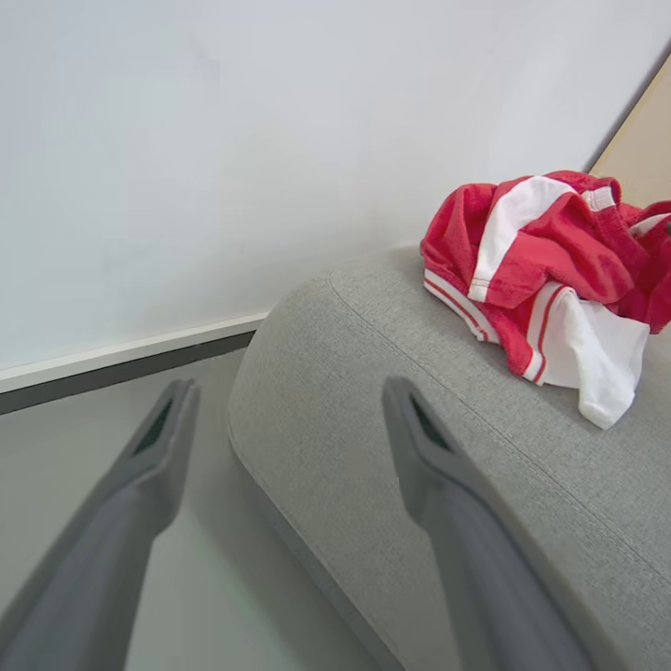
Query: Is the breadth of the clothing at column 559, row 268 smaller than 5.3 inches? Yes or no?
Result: no
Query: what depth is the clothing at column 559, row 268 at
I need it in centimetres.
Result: It's about 35.6 centimetres away.
